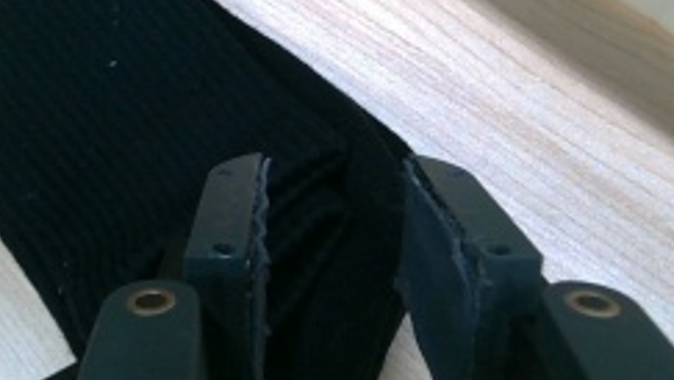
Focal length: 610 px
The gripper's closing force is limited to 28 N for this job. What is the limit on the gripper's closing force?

The closing force is limited to 28 N.

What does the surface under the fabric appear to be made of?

Wood, or something wood-like

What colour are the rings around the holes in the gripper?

Brassy gold-brown

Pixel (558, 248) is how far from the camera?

Approx. 15.5 centimetres.

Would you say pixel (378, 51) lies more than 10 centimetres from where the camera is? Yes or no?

Yes.

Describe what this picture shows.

A gripper's two dark jaws are positioned over a dark ribbed piece of fabric lying on a pale, wood-grained surface.

